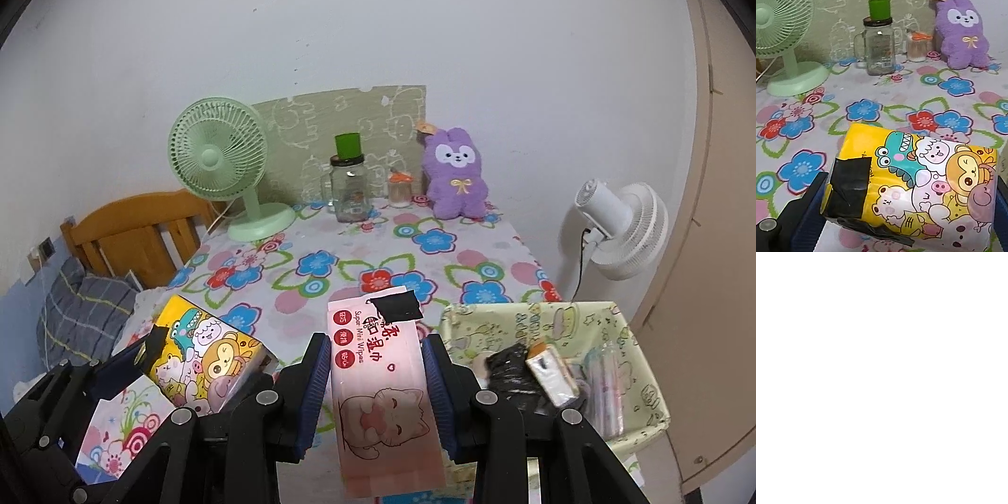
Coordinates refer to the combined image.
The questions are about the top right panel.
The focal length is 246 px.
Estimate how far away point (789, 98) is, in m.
0.533
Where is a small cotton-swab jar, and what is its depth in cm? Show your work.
Pixel: (919, 46)
Edges: (906, 45), (931, 46)
Size in pixels = sqrt((931 - 906)^2 + (46 - 45)^2) = 25 px
True size ≈ 7.0 cm
Depth = focal length * true size / size in pixels = 246 * 7.0 / 25 = 68.9 cm
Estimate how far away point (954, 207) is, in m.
0.094
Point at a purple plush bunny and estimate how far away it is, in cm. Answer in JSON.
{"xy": [963, 36], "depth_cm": 60.7}
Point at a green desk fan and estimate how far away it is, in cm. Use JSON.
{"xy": [768, 21], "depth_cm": 40.0}
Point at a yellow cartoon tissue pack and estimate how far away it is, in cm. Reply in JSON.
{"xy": [917, 187], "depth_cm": 9.9}
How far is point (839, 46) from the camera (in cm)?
68.8
